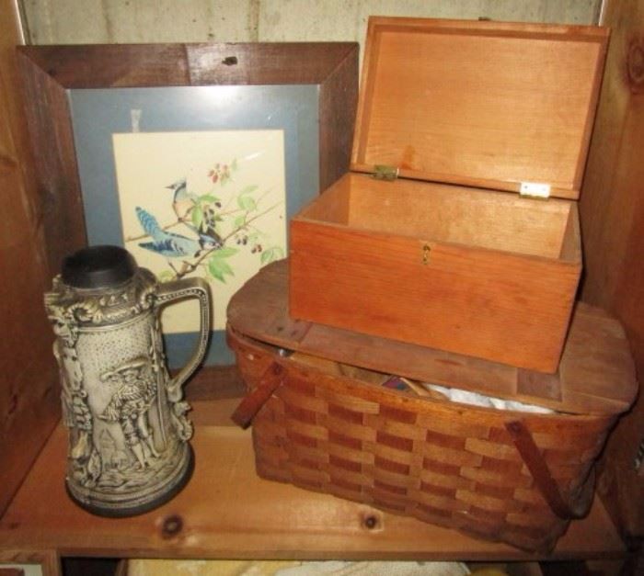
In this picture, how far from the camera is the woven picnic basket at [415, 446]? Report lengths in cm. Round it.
roughly 90 cm

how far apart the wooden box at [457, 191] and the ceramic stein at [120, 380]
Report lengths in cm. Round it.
roughly 47 cm

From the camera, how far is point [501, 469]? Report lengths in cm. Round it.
roughly 89 cm

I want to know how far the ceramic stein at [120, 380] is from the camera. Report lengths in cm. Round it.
roughly 92 cm

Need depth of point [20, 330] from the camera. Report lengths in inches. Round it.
roughly 40 in

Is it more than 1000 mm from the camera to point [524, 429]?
no

